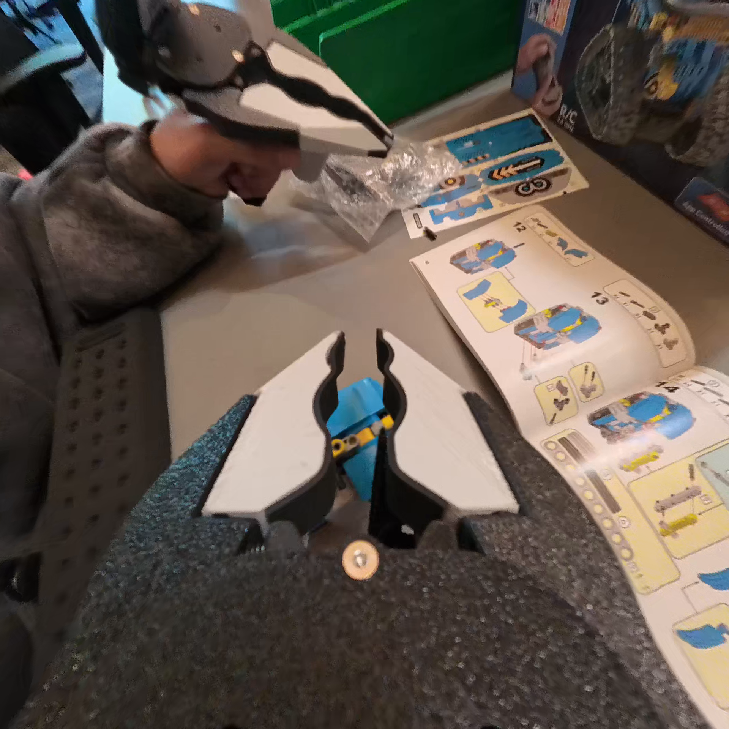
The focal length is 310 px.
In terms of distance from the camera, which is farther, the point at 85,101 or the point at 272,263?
the point at 85,101

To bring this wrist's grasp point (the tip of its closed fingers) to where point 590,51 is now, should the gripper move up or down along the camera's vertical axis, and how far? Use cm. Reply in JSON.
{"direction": "up", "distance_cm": 24.4}

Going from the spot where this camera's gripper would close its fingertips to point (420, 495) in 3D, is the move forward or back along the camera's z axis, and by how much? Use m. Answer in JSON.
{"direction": "back", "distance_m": 0.086}

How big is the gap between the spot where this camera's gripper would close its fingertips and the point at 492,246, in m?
0.19

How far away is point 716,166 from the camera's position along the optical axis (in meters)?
0.22

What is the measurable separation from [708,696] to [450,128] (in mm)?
480

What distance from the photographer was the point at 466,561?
0.168ft

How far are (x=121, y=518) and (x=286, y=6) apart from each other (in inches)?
23.36

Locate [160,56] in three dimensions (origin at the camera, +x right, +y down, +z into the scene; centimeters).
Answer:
(-12.7, -19.1, 19.0)

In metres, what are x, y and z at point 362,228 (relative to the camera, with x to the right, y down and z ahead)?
(-0.002, -0.130, 0.293)

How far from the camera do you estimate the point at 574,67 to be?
10.70 inches

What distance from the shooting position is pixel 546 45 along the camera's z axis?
11.23 inches

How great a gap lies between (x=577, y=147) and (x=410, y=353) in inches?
13.48

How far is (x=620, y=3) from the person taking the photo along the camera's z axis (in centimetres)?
22.1

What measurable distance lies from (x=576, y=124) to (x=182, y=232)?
395 mm

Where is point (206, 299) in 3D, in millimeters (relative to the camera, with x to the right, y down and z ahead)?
(-164, -68, 319)

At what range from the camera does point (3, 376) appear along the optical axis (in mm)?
245

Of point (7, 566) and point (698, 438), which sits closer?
point (698, 438)

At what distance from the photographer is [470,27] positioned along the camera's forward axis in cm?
31.1

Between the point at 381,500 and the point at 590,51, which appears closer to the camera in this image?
the point at 381,500

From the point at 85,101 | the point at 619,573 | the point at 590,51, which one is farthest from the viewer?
the point at 85,101

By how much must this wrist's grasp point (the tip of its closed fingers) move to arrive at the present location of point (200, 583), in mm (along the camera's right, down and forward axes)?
(-25, 50, -104)

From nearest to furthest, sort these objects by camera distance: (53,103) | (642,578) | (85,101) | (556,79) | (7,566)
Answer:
(642,578)
(7,566)
(556,79)
(53,103)
(85,101)

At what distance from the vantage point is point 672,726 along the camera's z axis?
39 mm

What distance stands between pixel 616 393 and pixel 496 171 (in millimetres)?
243

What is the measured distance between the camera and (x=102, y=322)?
311 millimetres

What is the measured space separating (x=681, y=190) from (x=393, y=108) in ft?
0.96
